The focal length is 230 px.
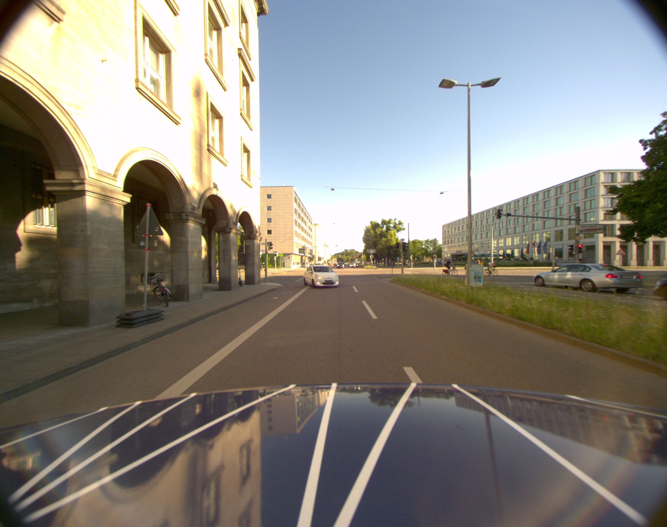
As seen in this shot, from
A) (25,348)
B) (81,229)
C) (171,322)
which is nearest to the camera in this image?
(25,348)

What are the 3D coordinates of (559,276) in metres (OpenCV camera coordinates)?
(12.61, 0.56, 13.17)

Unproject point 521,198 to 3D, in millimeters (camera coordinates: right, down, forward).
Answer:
(62773, -22548, 78613)

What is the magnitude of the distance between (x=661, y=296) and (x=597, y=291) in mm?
3903

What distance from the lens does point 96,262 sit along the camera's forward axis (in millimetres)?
5575

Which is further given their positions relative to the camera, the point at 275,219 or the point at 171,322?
the point at 275,219

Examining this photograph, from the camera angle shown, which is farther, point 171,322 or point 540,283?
point 540,283

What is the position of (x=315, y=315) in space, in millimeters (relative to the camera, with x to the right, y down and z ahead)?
(-618, 1585, 7596)

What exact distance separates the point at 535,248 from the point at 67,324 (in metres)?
87.9

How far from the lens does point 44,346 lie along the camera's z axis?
4.61 metres

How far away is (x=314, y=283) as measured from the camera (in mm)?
14598

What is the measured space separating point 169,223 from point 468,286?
11791mm

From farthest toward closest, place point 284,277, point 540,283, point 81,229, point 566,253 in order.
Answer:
1. point 566,253
2. point 284,277
3. point 540,283
4. point 81,229

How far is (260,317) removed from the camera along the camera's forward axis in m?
7.49

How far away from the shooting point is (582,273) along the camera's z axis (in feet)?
39.2

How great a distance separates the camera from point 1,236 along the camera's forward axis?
21.0ft

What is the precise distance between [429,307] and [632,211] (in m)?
25.8

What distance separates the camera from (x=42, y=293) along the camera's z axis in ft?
23.9

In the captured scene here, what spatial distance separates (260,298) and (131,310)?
16.0ft

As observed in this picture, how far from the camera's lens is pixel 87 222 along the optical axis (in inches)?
212

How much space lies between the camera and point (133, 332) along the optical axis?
5432 mm

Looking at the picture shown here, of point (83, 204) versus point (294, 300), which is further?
point (294, 300)

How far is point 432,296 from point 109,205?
35.5ft
